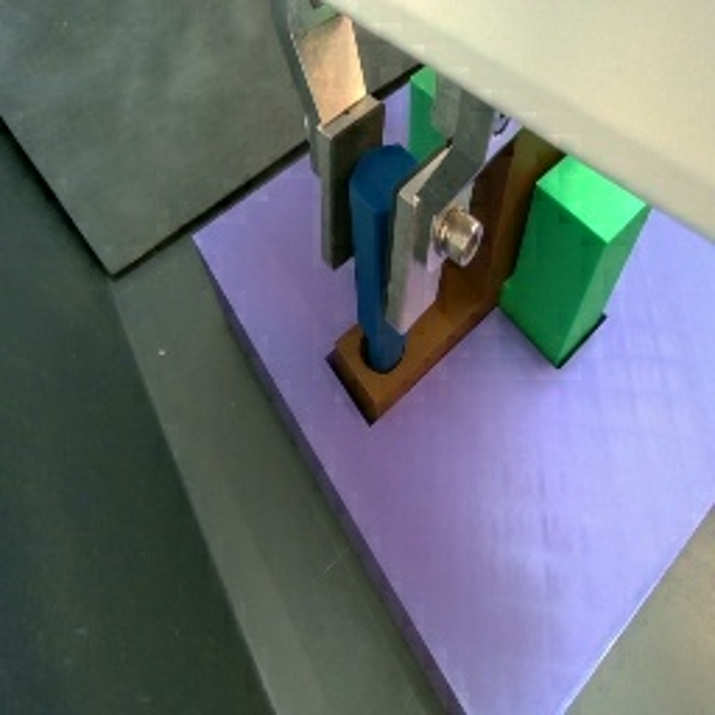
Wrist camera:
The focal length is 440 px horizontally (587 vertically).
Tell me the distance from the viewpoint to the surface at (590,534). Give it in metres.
0.156 metres, roughly.
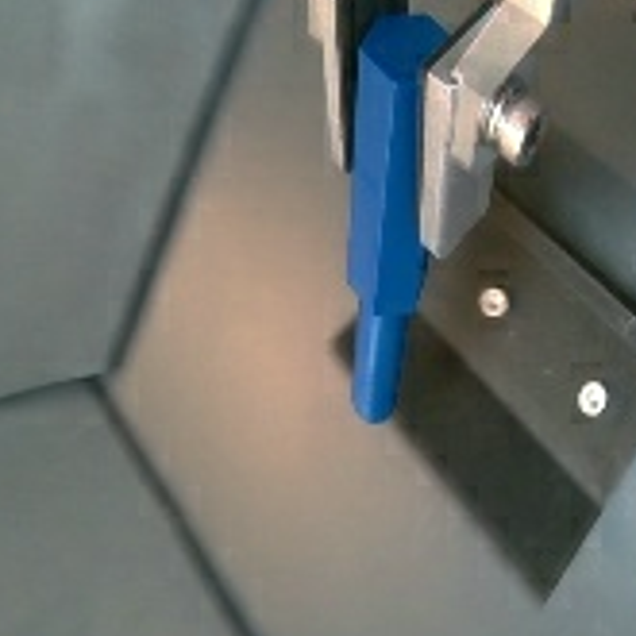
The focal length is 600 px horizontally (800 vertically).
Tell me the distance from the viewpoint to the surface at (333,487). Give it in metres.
0.315 metres, roughly.
